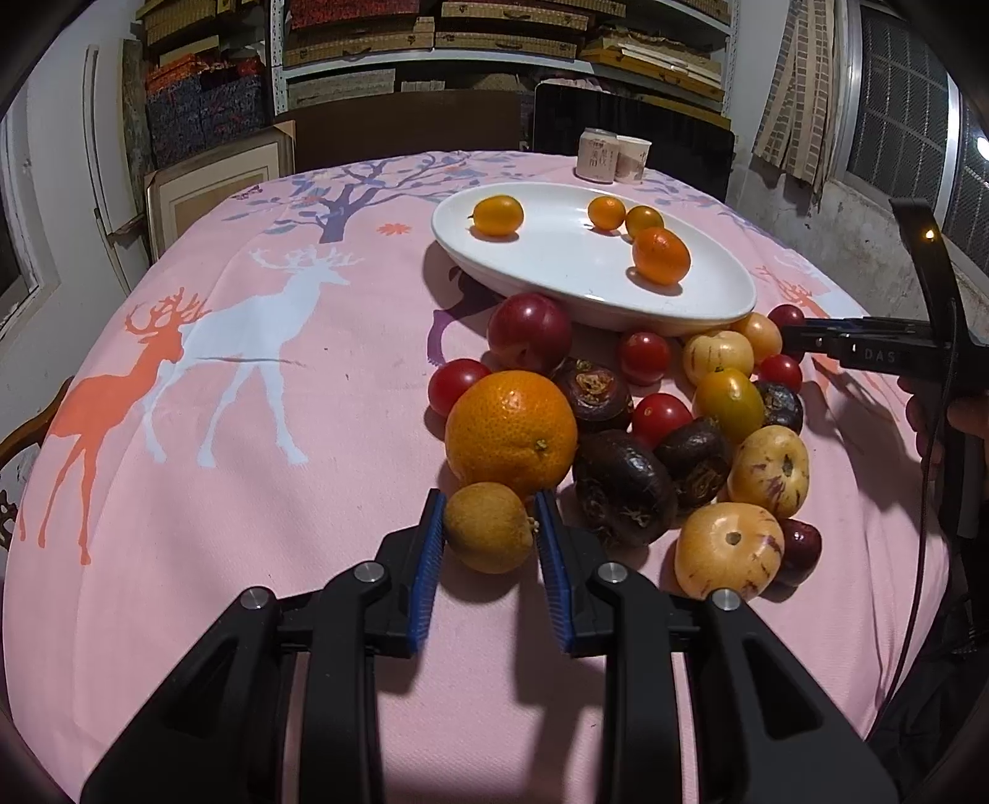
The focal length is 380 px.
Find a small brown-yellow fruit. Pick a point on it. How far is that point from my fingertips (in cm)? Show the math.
Where the fingertips would meet: pixel (488, 507), depth ≈ 13.1 cm
Small brown-yellow fruit: pixel (486, 520), depth ≈ 10.4 cm
Forward = object depth - fingertip depth = 10.4 - 13.1 = -2.7 cm
Right of the fingertips ≈ -0.1 cm
Down from the fingertips ≈ -0.3 cm
Distance = √(forward² + right² + down²) = √((-2.7)² + (-0.1)² + (-0.3)²) = 2.7 cm
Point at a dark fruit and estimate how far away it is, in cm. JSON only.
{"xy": [626, 492], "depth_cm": 11.1}
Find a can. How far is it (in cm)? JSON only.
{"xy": [599, 146], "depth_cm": 47.3}
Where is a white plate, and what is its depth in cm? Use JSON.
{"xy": [557, 258], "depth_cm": 27.3}
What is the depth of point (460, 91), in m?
1.00
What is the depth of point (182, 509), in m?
0.12
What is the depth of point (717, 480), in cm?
12.8
